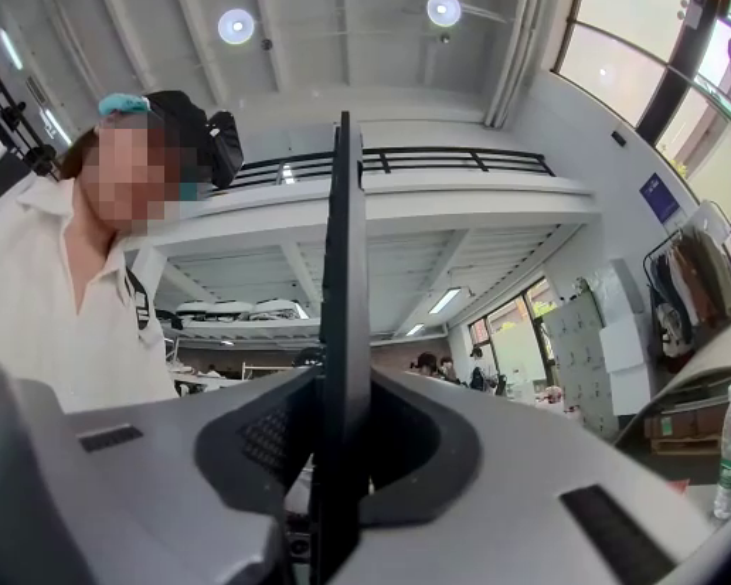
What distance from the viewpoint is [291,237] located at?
1830mm

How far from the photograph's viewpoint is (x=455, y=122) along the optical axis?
3.147m

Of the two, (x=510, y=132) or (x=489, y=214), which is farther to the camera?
(x=510, y=132)

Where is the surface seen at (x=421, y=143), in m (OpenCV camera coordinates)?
(0.910, -2.220, 2.779)

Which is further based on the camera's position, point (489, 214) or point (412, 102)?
point (412, 102)

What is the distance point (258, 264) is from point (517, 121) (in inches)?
200.21

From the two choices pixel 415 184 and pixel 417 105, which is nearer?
pixel 415 184

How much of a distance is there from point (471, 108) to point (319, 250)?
156.41 inches

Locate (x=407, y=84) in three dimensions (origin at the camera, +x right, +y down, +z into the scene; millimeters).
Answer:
(1005, -4211, 3214)

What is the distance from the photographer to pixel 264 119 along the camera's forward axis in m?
3.212

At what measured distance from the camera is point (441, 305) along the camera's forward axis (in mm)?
3867

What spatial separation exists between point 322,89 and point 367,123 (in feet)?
5.322

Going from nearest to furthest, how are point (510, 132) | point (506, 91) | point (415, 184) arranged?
1. point (415, 184)
2. point (506, 91)
3. point (510, 132)

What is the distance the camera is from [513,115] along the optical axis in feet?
9.328

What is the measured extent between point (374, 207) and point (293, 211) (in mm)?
732

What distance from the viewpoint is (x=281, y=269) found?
9.333ft

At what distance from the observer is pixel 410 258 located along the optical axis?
9.809 ft

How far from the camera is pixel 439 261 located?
9.857 feet

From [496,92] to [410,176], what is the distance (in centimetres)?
298.1

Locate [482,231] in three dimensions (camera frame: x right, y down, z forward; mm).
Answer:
(1535, -751, 2581)

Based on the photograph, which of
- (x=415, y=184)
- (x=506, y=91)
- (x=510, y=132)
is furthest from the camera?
(x=510, y=132)

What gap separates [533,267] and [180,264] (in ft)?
18.628

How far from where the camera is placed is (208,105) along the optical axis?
2926 millimetres
